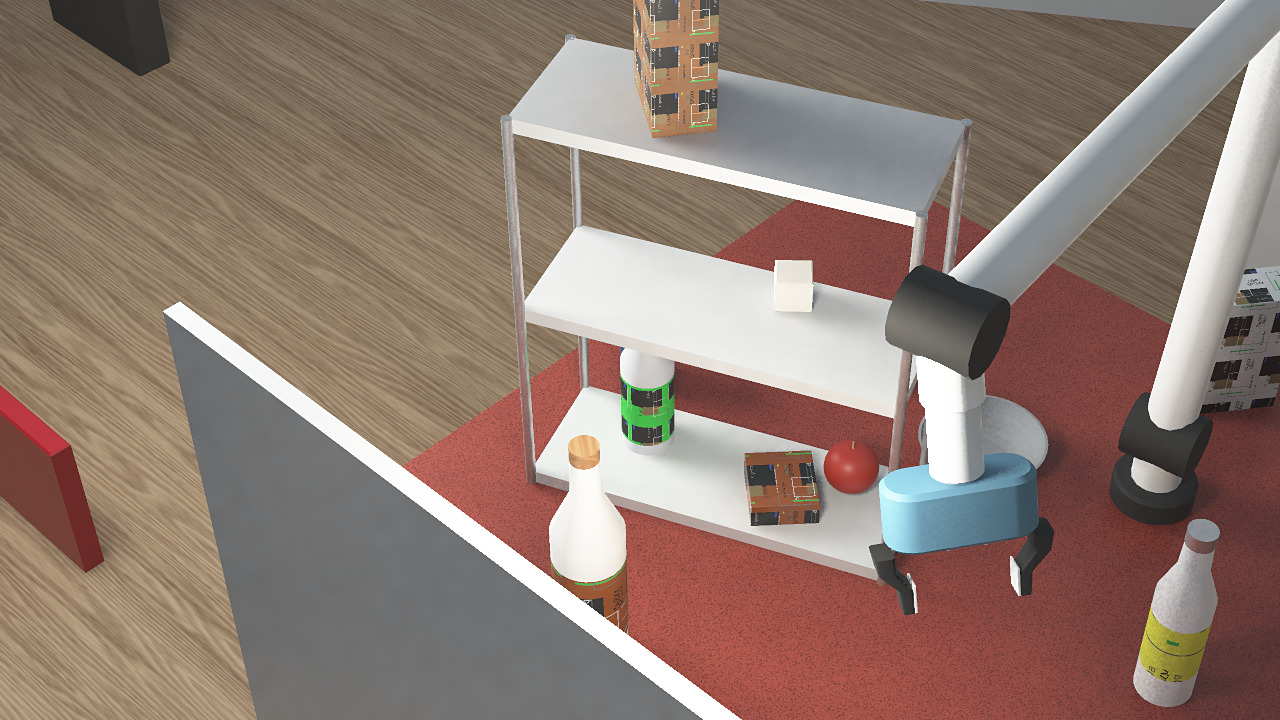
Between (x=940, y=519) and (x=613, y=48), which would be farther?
(x=613, y=48)

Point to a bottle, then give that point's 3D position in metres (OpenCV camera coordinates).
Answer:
(1179, 621), at (0.526, 0.255, 1.895)

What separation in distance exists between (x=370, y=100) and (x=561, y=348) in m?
0.978

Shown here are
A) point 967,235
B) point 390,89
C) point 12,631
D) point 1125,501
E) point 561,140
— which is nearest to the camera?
point 561,140

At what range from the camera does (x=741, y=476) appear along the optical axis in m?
2.209

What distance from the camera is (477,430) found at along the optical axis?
2.294 metres

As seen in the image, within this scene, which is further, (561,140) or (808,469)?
(808,469)

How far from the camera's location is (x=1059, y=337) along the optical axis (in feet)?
7.892

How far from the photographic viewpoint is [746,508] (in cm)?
217.2

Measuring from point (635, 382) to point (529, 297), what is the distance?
6.82 inches

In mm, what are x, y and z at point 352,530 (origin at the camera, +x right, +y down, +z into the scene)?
(-268, 159, 1808)

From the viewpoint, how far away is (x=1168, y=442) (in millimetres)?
2099

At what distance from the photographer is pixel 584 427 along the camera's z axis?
2.272 meters

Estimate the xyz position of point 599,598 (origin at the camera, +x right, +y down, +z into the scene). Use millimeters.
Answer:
(-40, 238, 1934)

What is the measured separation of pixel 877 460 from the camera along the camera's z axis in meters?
2.167

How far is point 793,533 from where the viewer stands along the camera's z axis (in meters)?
2.143

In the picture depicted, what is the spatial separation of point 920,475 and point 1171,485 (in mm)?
602

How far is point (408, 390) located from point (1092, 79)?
5.944ft
